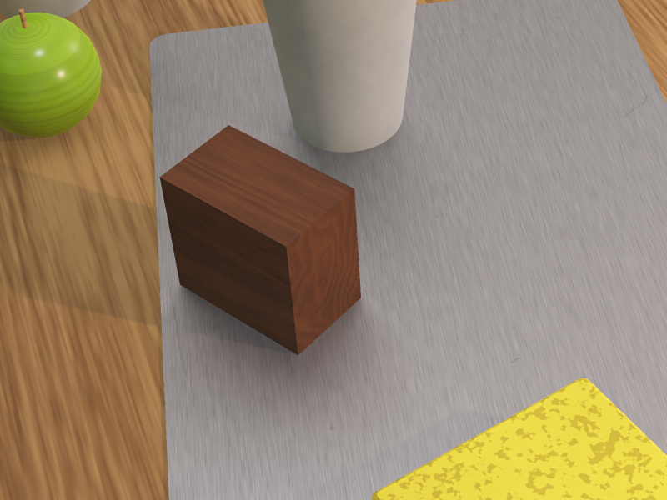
camera range to the block at (263, 237): 572 mm.
depth reading for the surface at (92, 8): 814 mm.
the surface at (248, 311) camera depth: 617 mm.
